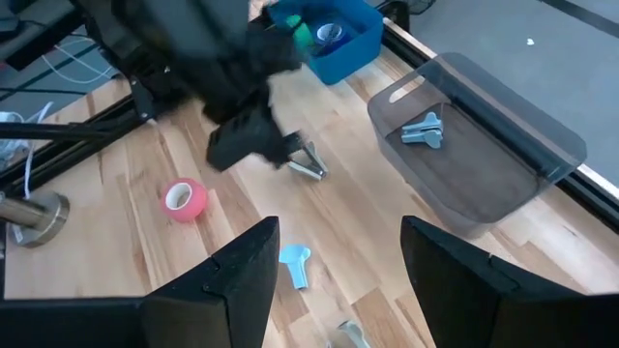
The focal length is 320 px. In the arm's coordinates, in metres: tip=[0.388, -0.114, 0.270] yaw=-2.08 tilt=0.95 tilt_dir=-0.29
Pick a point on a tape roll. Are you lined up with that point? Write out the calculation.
Tape roll: at (186, 197)
Going straight down, the gripper lands at: (398, 324)
Gap right in the image ≈ -0.290 m
Gap up in the image ≈ 0.181 m
Image right, in the arm's axes = (cos(yaw), sin(yaw)) = (cos(-2.08), sin(-2.08)) = (-0.487, -0.873)
Image up, in the arm's axes = (-sin(yaw), cos(yaw)) = (0.873, -0.487)
Move = gap right × image right + gap up × image up = -0.290 × (-0.487, -0.873) + 0.181 × (0.873, -0.487) = (0.299, 0.165) m
Goal = tip + move = (0.388, -0.114) + (0.299, 0.165) = (0.687, 0.051) m
Length of the move = √(0.299² + 0.165²) = 0.342 m
Lined up (within 0.02 m)? 0.342 ≥ 0.02, so no
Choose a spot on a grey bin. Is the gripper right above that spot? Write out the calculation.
Grey bin: at (510, 151)
Going straight down, the gripper lands at: (398, 324)
Gap right in the image ≈ 0.163 m
Gap up in the image ≈ 0.193 m
Image right, in the arm's axes = (cos(yaw), sin(yaw)) = (cos(-2.08), sin(-2.08)) = (-0.487, -0.873)
Image up, in the arm's axes = (-sin(yaw), cos(yaw)) = (0.873, -0.487)
Move = gap right × image right + gap up × image up = 0.163 × (-0.487, -0.873) + 0.193 × (0.873, -0.487) = (0.089, -0.236) m
Goal = tip + move = (0.388, -0.114) + (0.089, -0.236) = (0.477, -0.350) m
Length of the move = √(0.089² + (-0.236)²) = 0.252 m
Lined up (within 0.02 m)? 0.252 ≥ 0.02, so no
